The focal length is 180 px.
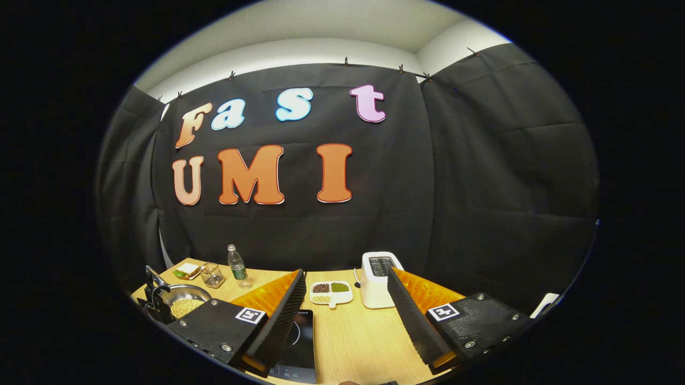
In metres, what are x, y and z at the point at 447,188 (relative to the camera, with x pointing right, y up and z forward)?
(0.529, 0.046, 0.751)

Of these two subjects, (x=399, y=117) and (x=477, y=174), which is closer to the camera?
(x=477, y=174)

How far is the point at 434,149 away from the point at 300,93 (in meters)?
0.800

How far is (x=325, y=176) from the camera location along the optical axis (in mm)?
761

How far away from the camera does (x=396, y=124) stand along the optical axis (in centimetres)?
79.3

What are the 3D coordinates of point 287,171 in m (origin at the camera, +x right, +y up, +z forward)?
(-0.251, 0.128, 0.737)

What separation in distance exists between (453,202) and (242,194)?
3.337 ft

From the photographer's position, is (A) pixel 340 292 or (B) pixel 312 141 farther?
(B) pixel 312 141

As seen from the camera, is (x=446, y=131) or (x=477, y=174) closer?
(x=477, y=174)

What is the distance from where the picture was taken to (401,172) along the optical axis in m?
0.809

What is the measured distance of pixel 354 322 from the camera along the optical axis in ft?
1.199

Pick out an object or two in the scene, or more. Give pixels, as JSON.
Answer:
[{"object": "pot", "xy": [184, 304]}, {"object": "cooktop", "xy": [296, 343]}]

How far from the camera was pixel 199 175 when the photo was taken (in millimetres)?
658

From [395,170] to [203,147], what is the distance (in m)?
1.040

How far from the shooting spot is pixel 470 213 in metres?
0.627

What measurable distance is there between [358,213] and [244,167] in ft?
1.959

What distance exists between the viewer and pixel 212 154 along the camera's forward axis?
0.667 meters

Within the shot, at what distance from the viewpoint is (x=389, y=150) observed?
79.4cm
